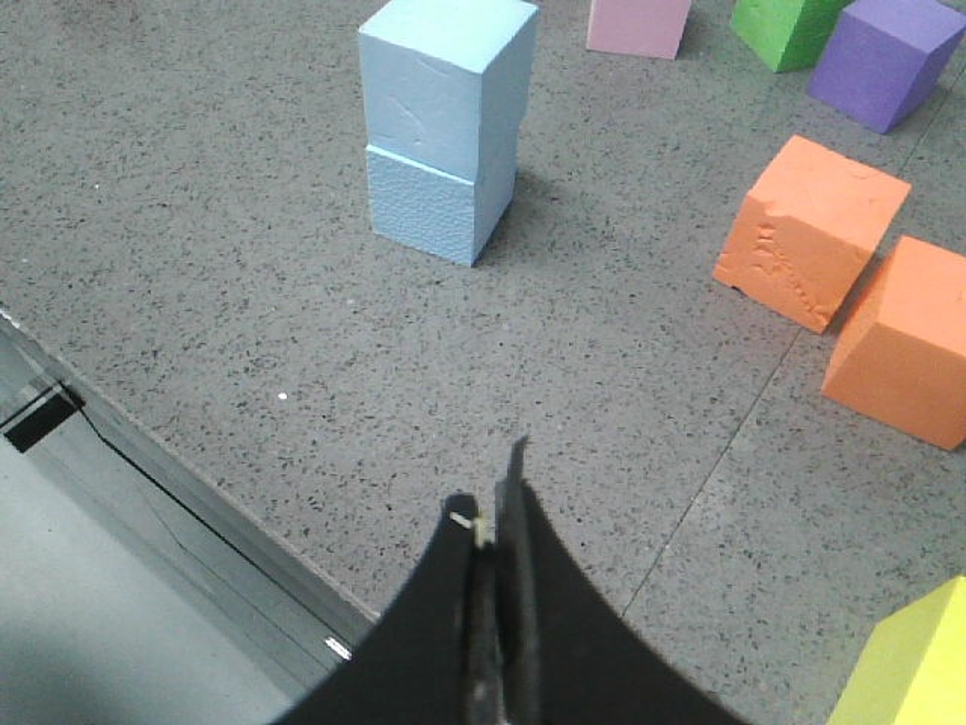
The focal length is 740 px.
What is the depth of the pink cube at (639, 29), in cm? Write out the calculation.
Real size ≈ 6.3 cm
Opposite edges: (589, 29), (682, 29)
Size in the image = 682 − 589 = 93 px
Distance from the camera = focal length × real size / size in the image = 740 × 6.3 / 93 = 50.1 cm
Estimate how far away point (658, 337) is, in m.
0.378
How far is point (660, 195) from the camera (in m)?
0.441
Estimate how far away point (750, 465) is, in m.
0.338
